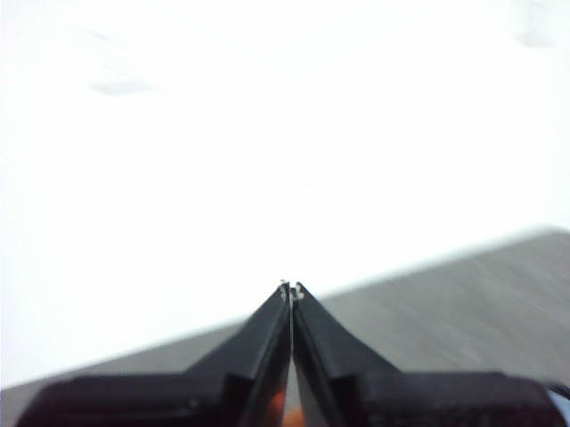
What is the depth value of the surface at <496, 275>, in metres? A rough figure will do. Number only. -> 0.92
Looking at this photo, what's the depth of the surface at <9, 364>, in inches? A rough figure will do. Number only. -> 27
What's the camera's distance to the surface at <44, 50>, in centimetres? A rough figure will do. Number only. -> 60
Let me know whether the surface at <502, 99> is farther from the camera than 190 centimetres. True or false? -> False
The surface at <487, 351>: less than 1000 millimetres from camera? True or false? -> True
